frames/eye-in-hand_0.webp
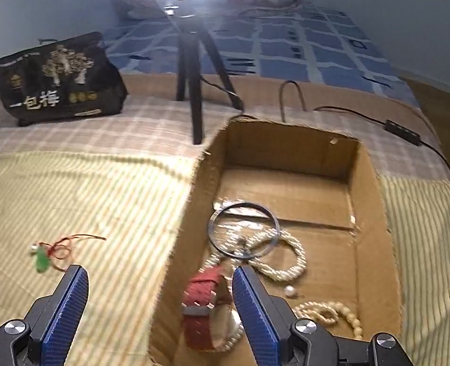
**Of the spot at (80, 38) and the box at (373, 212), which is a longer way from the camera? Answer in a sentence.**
Between the spot at (80, 38) and the box at (373, 212), the greater distance from the camera belongs to the spot at (80, 38).

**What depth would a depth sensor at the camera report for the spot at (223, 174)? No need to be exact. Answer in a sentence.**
Seen from the camera, the spot at (223, 174) lies at a depth of 342 mm.

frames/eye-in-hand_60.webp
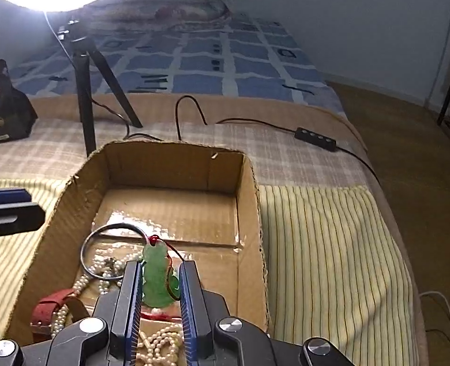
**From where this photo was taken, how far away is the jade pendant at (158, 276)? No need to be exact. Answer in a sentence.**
The jade pendant at (158, 276) sits 119 mm from the camera.

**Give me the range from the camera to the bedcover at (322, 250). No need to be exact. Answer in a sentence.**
Relative to the camera, the bedcover at (322, 250) sits at a depth of 295 mm.

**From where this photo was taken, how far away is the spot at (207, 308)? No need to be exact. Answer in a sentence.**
The distance from the camera to the spot at (207, 308) is 89 mm.

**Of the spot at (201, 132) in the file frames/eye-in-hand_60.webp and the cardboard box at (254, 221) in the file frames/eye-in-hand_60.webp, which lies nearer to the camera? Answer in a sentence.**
Between the spot at (201, 132) in the file frames/eye-in-hand_60.webp and the cardboard box at (254, 221) in the file frames/eye-in-hand_60.webp, the one more in the foreground is the cardboard box at (254, 221) in the file frames/eye-in-hand_60.webp.

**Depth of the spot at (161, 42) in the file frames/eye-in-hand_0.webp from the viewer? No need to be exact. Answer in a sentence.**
Relative to the camera, the spot at (161, 42) in the file frames/eye-in-hand_0.webp sits at a depth of 761 mm.

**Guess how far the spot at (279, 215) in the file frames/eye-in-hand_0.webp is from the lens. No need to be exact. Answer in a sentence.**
The distance from the camera to the spot at (279, 215) in the file frames/eye-in-hand_0.webp is 300 mm.

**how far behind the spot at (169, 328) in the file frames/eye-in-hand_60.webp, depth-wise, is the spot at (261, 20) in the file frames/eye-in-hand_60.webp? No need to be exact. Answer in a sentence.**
The extra depth of the spot at (261, 20) in the file frames/eye-in-hand_60.webp over the spot at (169, 328) in the file frames/eye-in-hand_60.webp is 1083 mm.

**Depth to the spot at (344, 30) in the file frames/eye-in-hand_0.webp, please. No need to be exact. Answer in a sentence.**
The spot at (344, 30) in the file frames/eye-in-hand_0.webp sits 952 mm from the camera.

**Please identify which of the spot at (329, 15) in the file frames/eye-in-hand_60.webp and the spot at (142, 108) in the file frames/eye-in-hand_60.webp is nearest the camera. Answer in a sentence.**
Comparing the spot at (329, 15) in the file frames/eye-in-hand_60.webp and the spot at (142, 108) in the file frames/eye-in-hand_60.webp, the smaller distance from the camera belongs to the spot at (142, 108) in the file frames/eye-in-hand_60.webp.

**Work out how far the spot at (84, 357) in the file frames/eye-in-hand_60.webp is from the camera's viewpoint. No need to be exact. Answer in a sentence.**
The z-distance from the camera to the spot at (84, 357) in the file frames/eye-in-hand_60.webp is 59 mm.

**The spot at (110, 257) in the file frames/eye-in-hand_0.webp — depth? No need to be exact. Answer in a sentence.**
As far as I can tell, the spot at (110, 257) in the file frames/eye-in-hand_0.webp is 267 mm from the camera.

